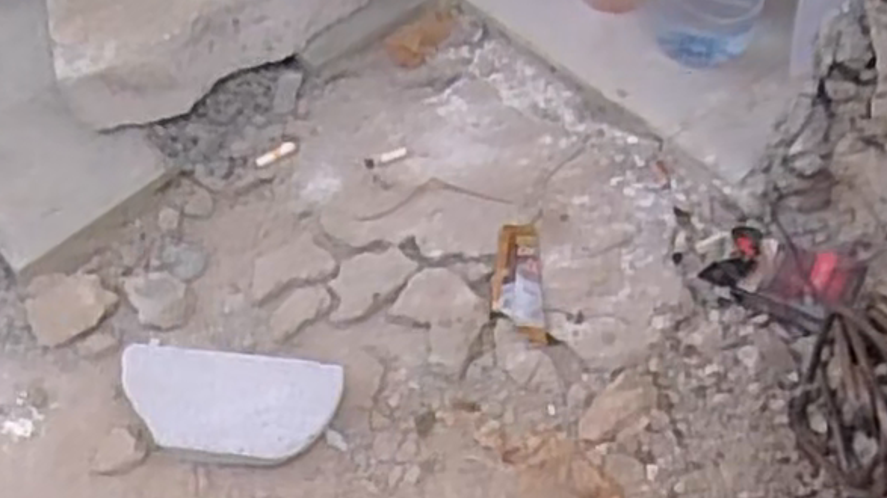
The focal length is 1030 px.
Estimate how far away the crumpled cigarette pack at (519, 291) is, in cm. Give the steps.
Endpoints: (520, 224), (531, 340)
True size ≈ 8.8 cm
Size in the image = sqrt((531 - 520)^2 + (340 - 224)^2) = 117 px
Distance = focal length * true size / size in the image = 1030 * 8.8 / 117 = 77.5 cm
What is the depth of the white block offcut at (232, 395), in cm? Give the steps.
Endpoints: (121, 386), (337, 410)
True size ≈ 15.4 cm
Size in the image = sqrt((337 - 121)^2 + (410 - 386)^2) = 217 px
Distance = focal length * true size / size in the image = 1030 * 15.4 / 217 = 73.1 cm
